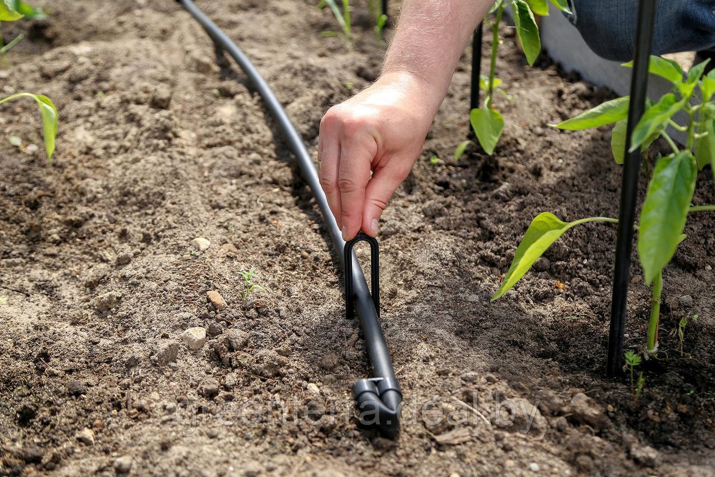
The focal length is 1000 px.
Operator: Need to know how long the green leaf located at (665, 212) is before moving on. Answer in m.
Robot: 0.125
